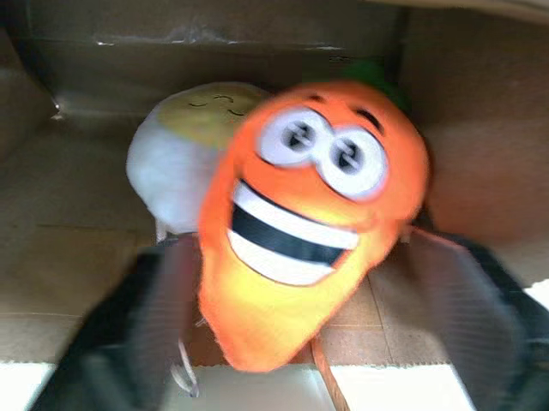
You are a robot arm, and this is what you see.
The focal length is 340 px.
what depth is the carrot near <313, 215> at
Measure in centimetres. ~9.4 centimeters.
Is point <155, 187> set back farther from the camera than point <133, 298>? Yes.
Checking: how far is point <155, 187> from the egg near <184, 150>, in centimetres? ~1.8 centimeters.
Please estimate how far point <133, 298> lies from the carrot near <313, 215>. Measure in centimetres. ~5.0 centimeters.
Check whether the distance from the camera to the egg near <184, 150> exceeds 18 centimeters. No.
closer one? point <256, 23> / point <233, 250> Point <233, 250>.
